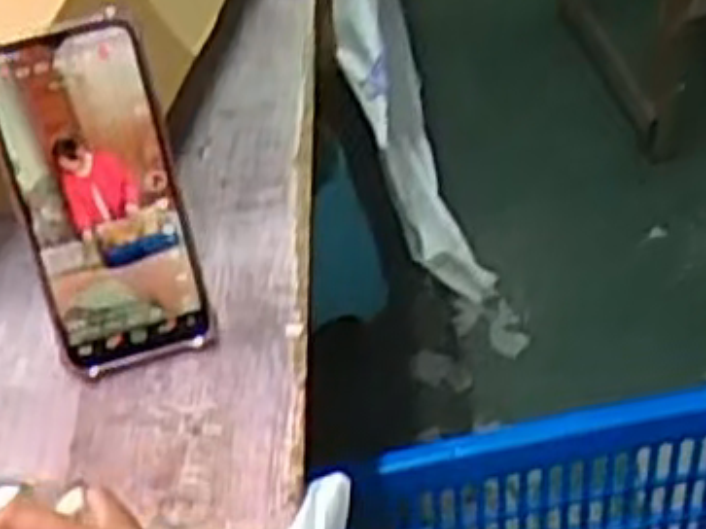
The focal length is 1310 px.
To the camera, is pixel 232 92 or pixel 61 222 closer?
pixel 61 222

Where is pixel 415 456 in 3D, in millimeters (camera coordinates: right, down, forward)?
(50, 153, 1041)

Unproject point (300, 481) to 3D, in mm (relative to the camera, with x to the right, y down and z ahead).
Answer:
(-25, 102, 612)

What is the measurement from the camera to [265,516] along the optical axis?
23.41 inches

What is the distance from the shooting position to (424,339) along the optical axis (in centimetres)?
171.4

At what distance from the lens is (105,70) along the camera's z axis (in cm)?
62.9

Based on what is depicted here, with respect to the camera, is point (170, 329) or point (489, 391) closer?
point (170, 329)

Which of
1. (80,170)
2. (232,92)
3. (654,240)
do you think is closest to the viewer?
(80,170)

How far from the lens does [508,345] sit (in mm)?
1715

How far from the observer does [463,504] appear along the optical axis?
109.1 centimetres

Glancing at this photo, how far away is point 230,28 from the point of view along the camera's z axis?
88.0cm

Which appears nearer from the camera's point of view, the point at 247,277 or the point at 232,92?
the point at 247,277

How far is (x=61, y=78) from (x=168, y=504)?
205mm

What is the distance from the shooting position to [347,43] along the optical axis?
1.036 metres

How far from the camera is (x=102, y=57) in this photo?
626 millimetres

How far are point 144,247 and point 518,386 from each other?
3.604 ft

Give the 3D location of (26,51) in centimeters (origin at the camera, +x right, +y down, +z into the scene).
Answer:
(-15.0, -9.7, 61.0)

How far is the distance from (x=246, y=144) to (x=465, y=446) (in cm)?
35.2

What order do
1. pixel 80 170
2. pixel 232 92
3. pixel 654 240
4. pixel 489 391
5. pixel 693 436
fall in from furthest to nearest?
pixel 654 240 > pixel 489 391 > pixel 693 436 > pixel 232 92 > pixel 80 170

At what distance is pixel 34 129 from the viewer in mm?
620

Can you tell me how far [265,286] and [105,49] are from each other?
0.507 ft

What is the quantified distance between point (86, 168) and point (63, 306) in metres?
0.071

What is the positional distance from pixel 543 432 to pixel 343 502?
471 mm
